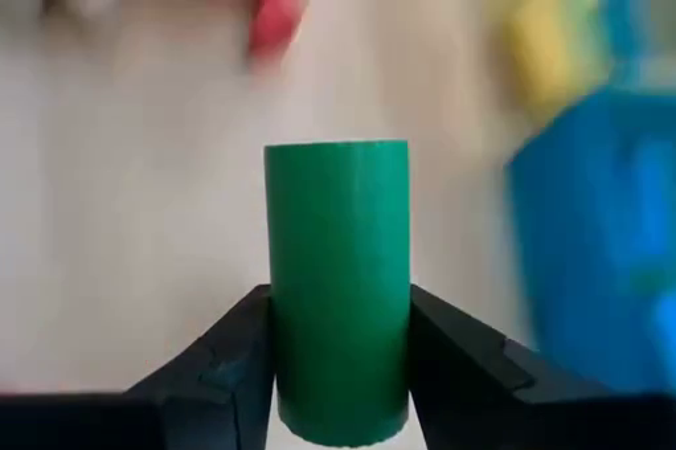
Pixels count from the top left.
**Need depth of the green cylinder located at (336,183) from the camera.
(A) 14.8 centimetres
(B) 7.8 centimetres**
B

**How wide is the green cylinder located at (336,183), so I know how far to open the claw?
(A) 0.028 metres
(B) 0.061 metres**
A

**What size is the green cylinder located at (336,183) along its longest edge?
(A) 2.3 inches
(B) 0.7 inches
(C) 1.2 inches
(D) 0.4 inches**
A

